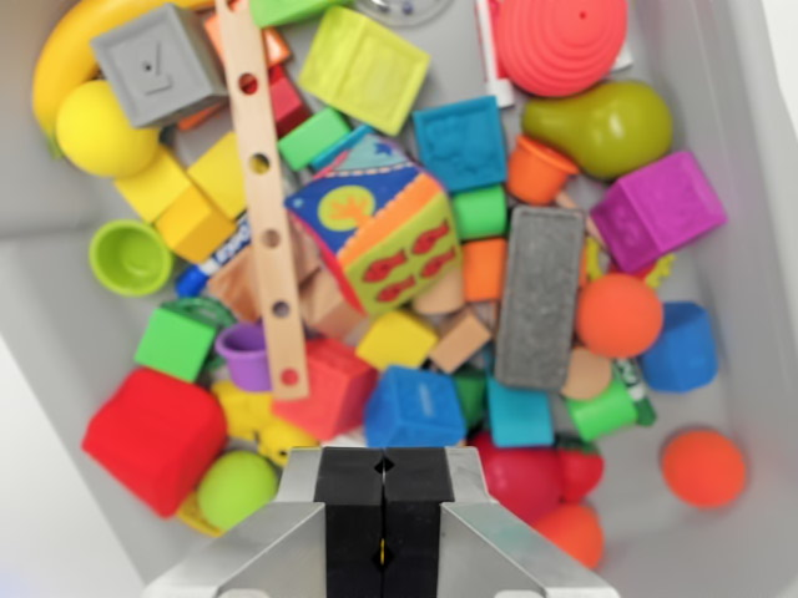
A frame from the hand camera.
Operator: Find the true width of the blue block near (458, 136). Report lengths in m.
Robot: 0.055 meters
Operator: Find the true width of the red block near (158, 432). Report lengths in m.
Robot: 0.088 meters
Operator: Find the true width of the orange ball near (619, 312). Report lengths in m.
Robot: 0.058 meters
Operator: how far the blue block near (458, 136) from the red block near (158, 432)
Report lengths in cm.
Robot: 29.7 centimeters
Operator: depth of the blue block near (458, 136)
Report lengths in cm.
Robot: 41.5 centimeters
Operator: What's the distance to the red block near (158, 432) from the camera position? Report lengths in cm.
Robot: 45.7 centimeters
